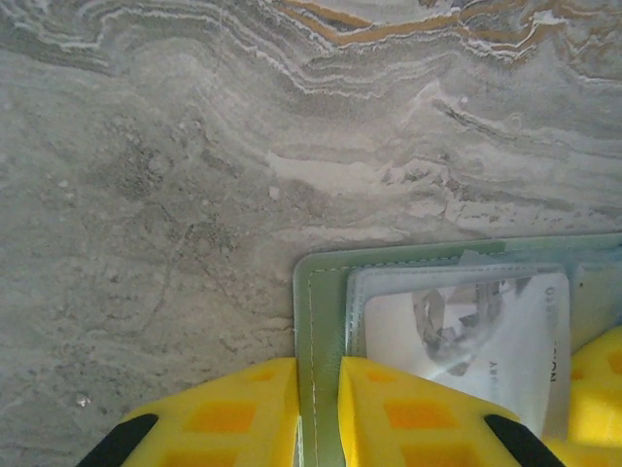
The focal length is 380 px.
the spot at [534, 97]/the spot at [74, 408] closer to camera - the spot at [74, 408]
